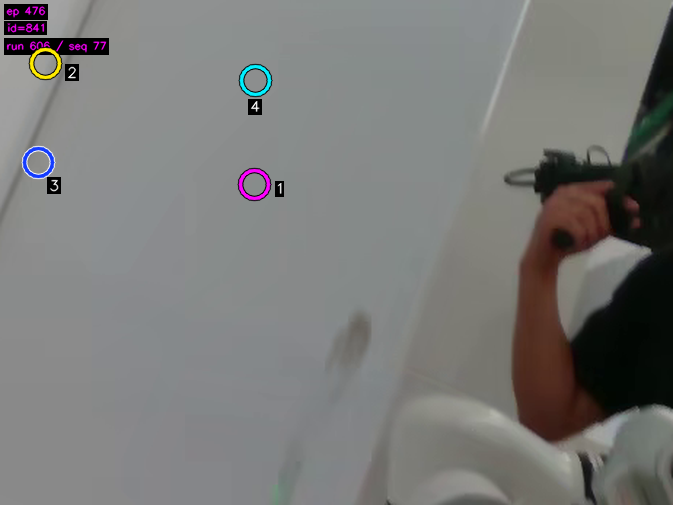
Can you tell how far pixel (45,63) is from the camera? 76.8cm
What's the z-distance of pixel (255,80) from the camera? 78.8cm
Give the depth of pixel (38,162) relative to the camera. 77.7cm
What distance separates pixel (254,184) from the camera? 77.5cm
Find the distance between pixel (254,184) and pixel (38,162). 18.5cm
